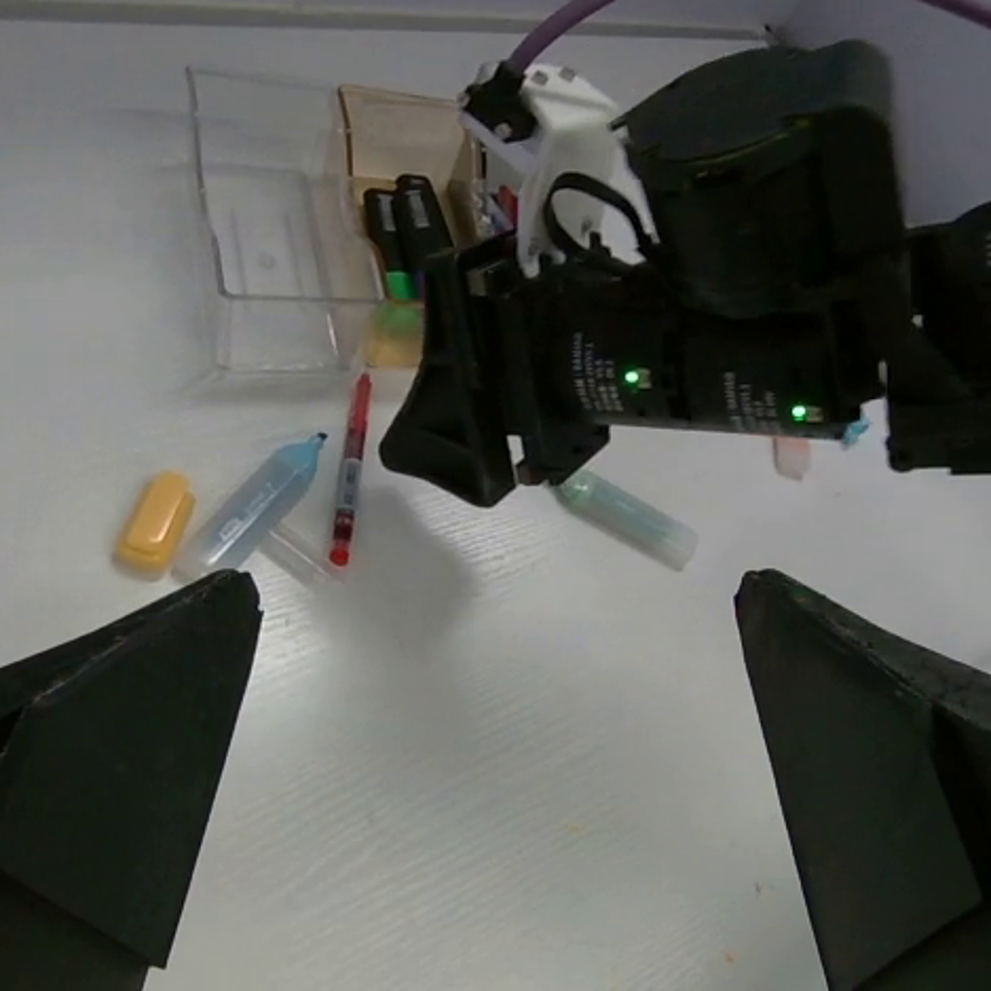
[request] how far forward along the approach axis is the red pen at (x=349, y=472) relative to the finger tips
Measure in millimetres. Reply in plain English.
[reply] To be level with the red pen at (x=349, y=472), the gripper must still advance 200 millimetres.
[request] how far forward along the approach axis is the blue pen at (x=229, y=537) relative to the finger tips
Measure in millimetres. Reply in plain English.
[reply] To be level with the blue pen at (x=229, y=537), the gripper must still advance 147 millimetres.
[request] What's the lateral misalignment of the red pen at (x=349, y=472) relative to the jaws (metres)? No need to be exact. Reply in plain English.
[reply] The off-center distance of the red pen at (x=349, y=472) from the gripper centerline is 0.09 metres left.
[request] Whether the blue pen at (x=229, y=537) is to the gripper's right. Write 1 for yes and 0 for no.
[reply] 0
